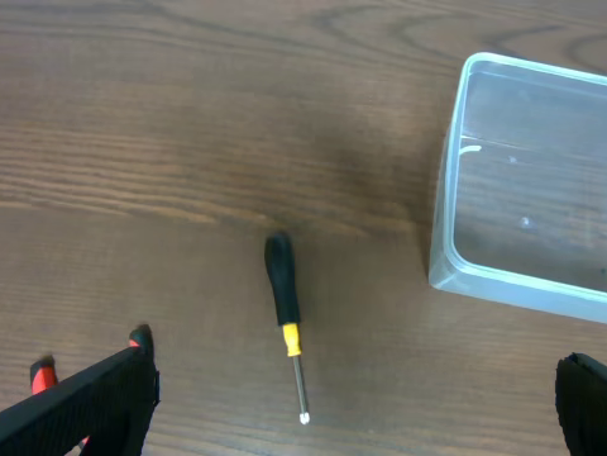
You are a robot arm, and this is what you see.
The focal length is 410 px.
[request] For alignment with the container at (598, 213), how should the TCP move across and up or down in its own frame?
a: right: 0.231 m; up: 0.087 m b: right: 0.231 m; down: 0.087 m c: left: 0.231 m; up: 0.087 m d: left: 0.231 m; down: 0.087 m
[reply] b
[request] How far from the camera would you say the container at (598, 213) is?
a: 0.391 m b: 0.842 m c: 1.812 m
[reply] a
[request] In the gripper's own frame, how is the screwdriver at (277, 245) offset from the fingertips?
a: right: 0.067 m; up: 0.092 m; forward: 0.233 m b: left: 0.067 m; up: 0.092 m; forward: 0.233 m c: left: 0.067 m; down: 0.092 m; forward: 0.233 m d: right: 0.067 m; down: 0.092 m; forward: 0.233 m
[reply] c
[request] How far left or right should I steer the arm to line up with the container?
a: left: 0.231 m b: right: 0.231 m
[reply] b
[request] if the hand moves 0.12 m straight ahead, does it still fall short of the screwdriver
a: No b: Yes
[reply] b
